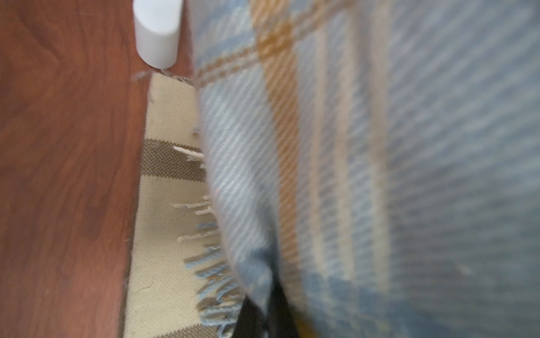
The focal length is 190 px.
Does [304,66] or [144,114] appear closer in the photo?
[304,66]

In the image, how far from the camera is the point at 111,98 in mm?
162

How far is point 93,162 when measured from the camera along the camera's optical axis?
0.152 meters

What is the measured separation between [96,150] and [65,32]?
0.092 m

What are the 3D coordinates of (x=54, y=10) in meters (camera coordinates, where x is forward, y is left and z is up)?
(0.150, 0.167, 0.122)

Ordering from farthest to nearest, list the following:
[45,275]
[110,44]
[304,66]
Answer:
[110,44] → [45,275] → [304,66]

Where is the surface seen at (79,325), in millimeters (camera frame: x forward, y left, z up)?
(137, 136, -103)

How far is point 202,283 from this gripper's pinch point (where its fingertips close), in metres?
0.114

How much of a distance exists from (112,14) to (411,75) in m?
0.240

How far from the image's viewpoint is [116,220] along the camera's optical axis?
15.5 cm

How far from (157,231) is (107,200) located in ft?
0.147

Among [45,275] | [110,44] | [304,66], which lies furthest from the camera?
[110,44]

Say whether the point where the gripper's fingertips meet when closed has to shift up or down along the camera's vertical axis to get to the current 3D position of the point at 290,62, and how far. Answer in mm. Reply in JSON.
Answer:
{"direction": "up", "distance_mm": 81}

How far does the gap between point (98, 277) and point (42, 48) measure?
0.169 meters

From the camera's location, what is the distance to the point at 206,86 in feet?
0.228

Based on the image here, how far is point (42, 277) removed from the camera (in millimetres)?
131

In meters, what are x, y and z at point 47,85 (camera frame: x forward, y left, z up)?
(0.143, 0.165, 0.063)

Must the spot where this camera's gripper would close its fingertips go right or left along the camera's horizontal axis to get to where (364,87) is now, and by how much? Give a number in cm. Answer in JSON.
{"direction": "right", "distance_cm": 2.4}

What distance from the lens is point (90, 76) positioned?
0.157 m

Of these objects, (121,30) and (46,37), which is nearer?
(46,37)

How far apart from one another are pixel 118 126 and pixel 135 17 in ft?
0.262

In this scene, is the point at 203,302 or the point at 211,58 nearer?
the point at 211,58

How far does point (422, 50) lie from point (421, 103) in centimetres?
1.0

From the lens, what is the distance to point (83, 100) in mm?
153

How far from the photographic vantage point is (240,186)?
3.20 inches

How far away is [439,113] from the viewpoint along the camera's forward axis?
0.041 metres

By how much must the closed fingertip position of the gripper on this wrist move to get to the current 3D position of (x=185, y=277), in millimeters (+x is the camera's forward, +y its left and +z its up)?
(79, 74, -38)
